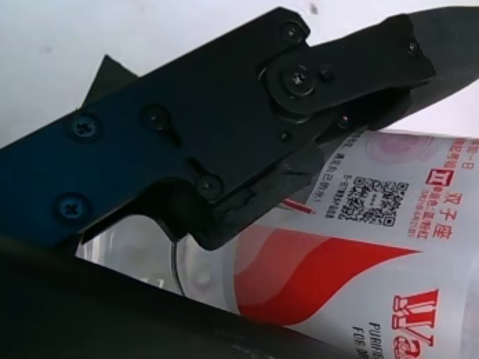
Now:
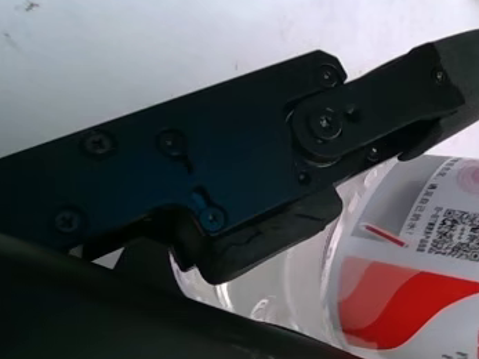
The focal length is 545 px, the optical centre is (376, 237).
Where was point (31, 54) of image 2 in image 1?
out of view
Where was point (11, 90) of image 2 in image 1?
out of view
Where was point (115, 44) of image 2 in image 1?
out of view
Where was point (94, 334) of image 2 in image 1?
on the gripper
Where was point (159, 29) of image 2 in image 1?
out of view
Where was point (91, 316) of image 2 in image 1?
on the gripper
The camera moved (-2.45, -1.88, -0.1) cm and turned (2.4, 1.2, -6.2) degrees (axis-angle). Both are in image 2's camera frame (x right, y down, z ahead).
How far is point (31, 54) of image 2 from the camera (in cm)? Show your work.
Match in image 1: out of view, so can't triangulate
Estimated depth ≈ 12.1 cm
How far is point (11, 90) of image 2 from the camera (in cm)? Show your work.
Match in image 1: out of view, so can't triangulate
Estimated depth ≈ 11.9 cm
